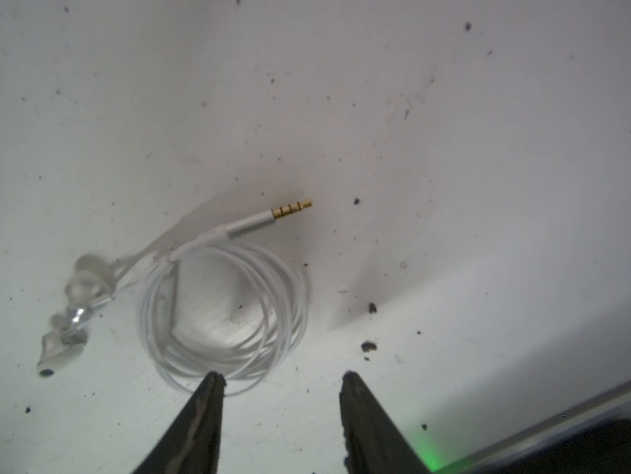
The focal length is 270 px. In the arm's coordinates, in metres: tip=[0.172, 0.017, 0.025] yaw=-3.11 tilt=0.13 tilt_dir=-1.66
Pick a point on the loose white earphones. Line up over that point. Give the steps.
Loose white earphones: at (166, 296)
Going straight down, the gripper lands at: (278, 343)
Offset right in the image ≈ -0.045 m
Offset up in the image ≈ 0.022 m
Image right, in the arm's axes = (cos(yaw), sin(yaw)) = (cos(-3.11), sin(-3.11)) = (-1.000, -0.032)
Image up, in the arm's axes = (-sin(yaw), cos(yaw)) = (0.032, -1.000)
Move = offset right * image right + offset up * image up = -0.045 * (-1.000, -0.032) + 0.022 * (0.032, -1.000) = (0.046, -0.021) m
Target = tip + move = (0.172, 0.017) + (0.046, -0.021) = (0.218, -0.004) m
Length of the move = sqrt(0.046^2 + (-0.021)^2) = 0.051 m
Lined up before the move (within 0.02 m)? 0.051 >= 0.02, so no
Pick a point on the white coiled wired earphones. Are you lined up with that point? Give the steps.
White coiled wired earphones: at (224, 311)
Going straight down, the gripper lands at: (278, 343)
Offset right in the image ≈ -0.022 m
Offset up in the image ≈ 0.016 m
Image right, in the arm's axes = (cos(yaw), sin(yaw)) = (cos(-3.11), sin(-3.11)) = (-1.000, -0.032)
Image up, in the arm's axes = (-sin(yaw), cos(yaw)) = (0.032, -1.000)
Move = offset right * image right + offset up * image up = -0.022 * (-1.000, -0.032) + 0.016 * (0.032, -1.000) = (0.023, -0.015) m
Target = tip + move = (0.172, 0.017) + (0.023, -0.015) = (0.195, 0.002) m
Length of the move = sqrt(0.023^2 + (-0.015)^2) = 0.027 m
Lined up (within 0.02 m)? 0.027 >= 0.02, so no
